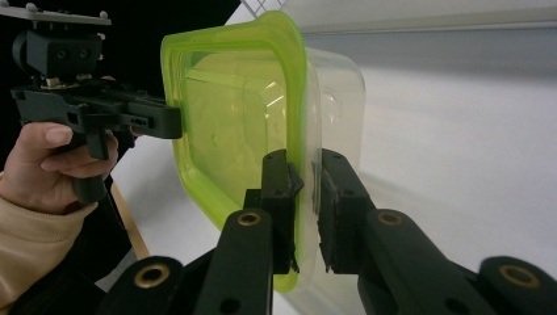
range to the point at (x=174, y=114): 8.4 inches
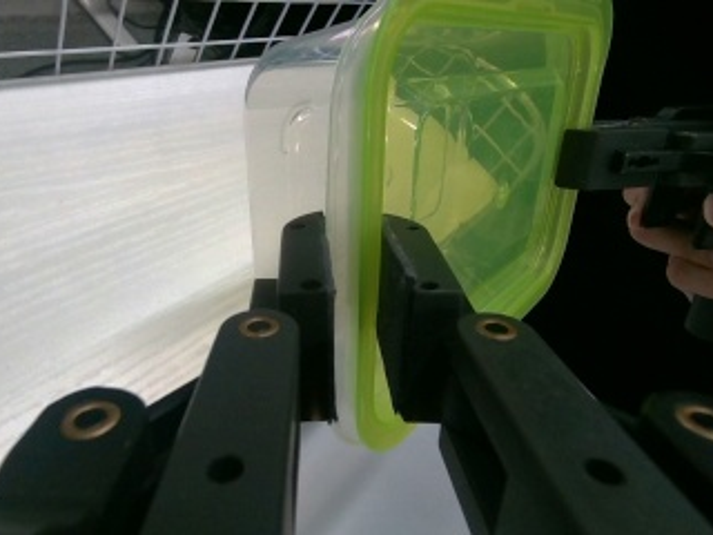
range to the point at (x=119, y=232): 14.8 inches
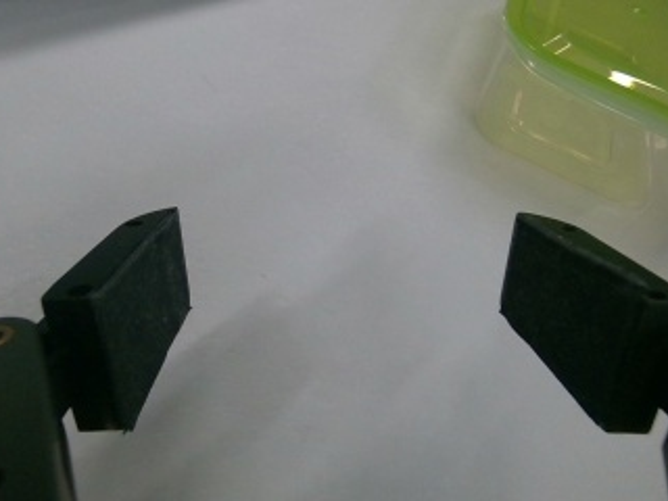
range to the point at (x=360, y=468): 4.8 inches
